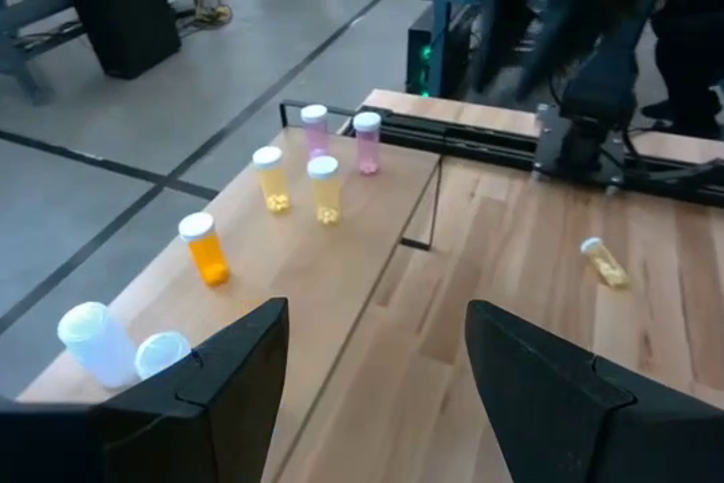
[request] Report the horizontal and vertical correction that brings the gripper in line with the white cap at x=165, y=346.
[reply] 11.8 centimeters left and 9.0 centimeters down
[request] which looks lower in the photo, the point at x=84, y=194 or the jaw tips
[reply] the jaw tips
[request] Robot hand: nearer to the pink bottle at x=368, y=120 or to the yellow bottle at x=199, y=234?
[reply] the yellow bottle
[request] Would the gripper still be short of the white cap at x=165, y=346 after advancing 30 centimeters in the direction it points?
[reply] no
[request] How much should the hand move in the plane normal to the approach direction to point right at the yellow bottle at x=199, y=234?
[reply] 12.1 centimeters left and 4.8 centimeters down
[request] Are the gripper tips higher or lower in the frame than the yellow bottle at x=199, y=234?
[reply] lower
